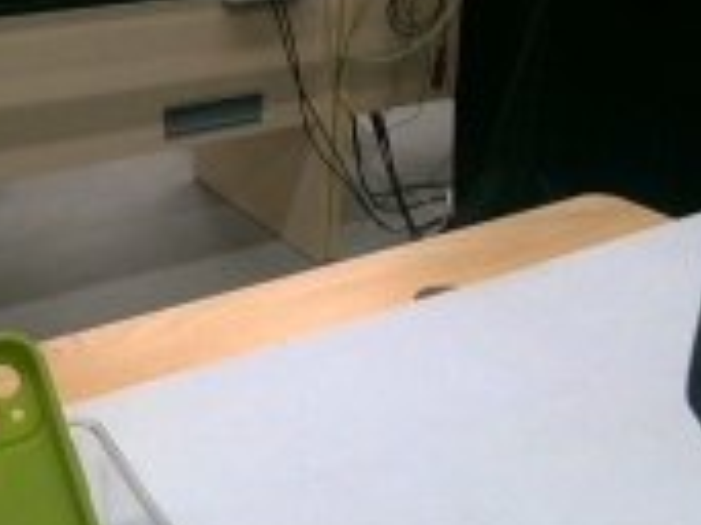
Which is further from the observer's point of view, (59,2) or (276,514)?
(59,2)

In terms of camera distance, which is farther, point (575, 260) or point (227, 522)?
point (575, 260)

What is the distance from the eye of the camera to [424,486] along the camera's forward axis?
0.425m

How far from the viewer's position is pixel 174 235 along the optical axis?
2061mm

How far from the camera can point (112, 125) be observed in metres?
1.555

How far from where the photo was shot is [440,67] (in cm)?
196.6

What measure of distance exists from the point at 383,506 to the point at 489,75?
4.427ft

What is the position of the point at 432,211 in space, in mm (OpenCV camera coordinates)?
(179, -122, 2131)

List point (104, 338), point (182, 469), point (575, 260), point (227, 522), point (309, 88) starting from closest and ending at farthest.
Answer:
point (227, 522), point (182, 469), point (104, 338), point (575, 260), point (309, 88)

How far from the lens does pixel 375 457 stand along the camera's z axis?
1.443 ft

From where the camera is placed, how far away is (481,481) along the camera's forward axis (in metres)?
0.433

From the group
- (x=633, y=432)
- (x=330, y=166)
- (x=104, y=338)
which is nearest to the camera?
(x=633, y=432)

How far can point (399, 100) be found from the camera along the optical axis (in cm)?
193.4

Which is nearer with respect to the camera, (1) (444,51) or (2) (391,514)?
(2) (391,514)

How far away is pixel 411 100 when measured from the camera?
1.952 meters

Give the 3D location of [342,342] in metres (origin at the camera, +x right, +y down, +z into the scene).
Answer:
(-0.007, 0.045, 0.527)

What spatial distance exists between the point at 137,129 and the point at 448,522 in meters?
1.308

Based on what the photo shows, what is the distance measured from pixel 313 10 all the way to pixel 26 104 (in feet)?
1.919

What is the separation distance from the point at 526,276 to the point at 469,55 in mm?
1110

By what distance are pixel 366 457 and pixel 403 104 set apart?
1.576 metres

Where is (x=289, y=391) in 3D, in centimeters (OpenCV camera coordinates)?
(-3.4, 6.8, 47.8)

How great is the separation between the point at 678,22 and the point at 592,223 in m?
0.892

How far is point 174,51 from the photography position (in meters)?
1.559
